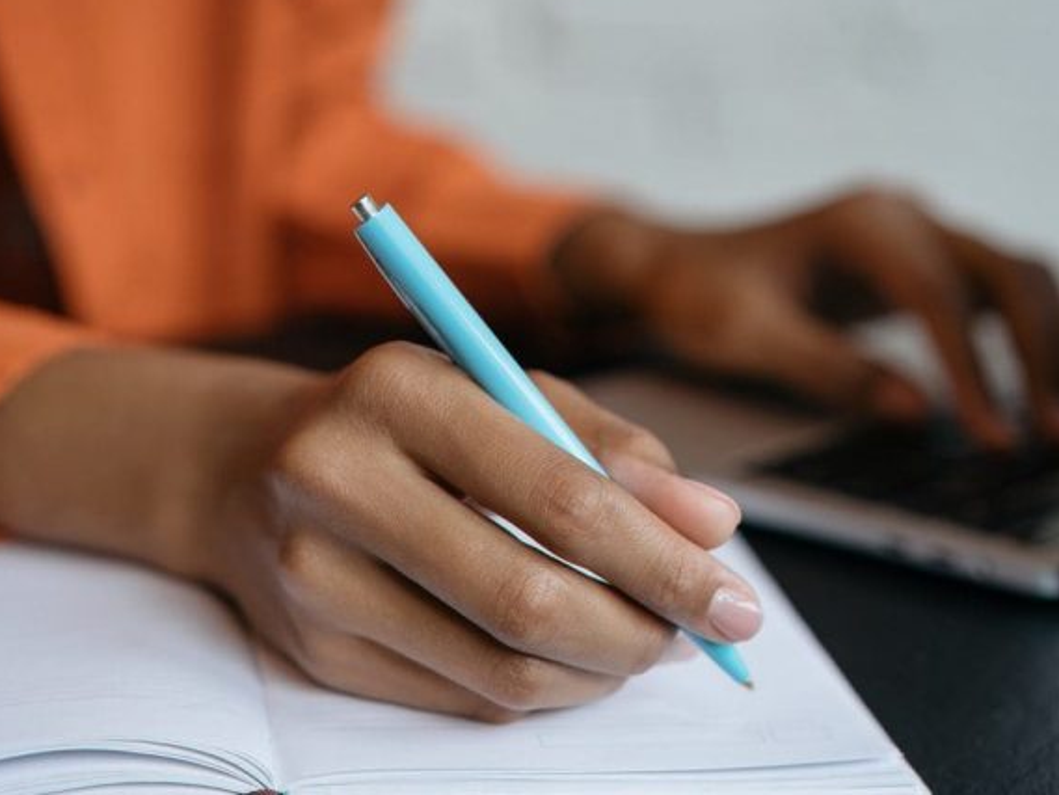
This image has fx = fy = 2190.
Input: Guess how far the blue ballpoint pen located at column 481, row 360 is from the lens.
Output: The blue ballpoint pen located at column 481, row 360 sits about 47.1 centimeters away.
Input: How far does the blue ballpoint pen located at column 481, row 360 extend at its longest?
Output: 13.3 centimeters.
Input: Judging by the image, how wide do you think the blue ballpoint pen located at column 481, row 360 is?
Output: My estimate is 0.9 centimeters.
